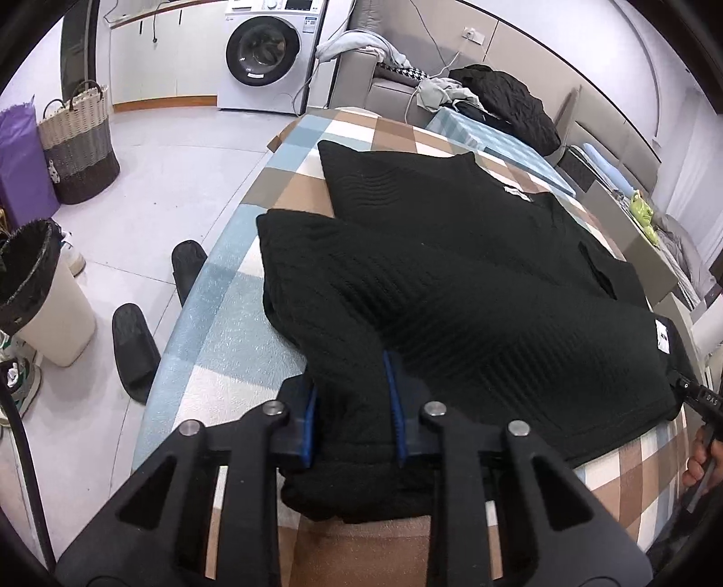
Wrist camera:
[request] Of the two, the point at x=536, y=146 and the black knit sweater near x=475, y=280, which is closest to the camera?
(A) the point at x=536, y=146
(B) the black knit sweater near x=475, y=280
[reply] (B) the black knit sweater near x=475, y=280
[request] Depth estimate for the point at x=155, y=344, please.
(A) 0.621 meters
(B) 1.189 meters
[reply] (A) 0.621 meters
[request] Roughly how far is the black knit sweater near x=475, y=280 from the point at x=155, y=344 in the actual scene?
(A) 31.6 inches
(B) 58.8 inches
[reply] (A) 31.6 inches
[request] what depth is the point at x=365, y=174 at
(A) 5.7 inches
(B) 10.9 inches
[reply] (B) 10.9 inches
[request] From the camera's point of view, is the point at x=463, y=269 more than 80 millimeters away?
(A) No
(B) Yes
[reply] (B) Yes
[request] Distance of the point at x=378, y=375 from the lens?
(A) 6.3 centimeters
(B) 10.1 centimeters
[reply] (B) 10.1 centimeters
